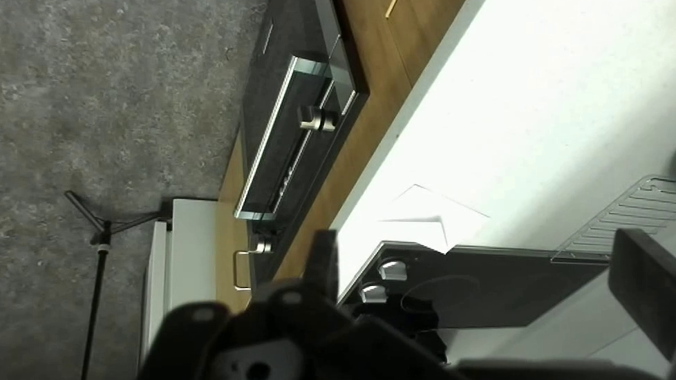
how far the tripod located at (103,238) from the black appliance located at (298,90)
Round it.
1.18 metres.
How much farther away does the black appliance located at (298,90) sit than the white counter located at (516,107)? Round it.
0.23 metres.
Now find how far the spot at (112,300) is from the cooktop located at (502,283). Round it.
1.60 metres.
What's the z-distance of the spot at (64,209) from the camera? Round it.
1.63 metres.
